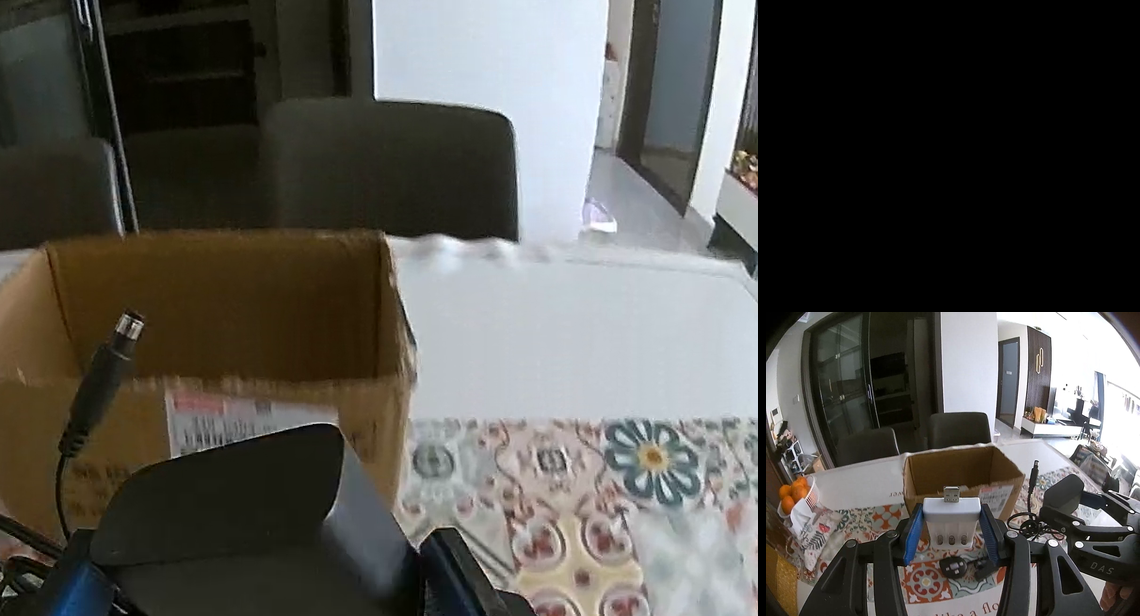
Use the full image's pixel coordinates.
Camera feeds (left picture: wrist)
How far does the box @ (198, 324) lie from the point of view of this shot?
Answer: Looks like 38.2 centimeters.
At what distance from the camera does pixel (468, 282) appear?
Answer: That's 61.8 centimeters.
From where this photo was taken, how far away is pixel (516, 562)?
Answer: 34.0 centimeters or so.
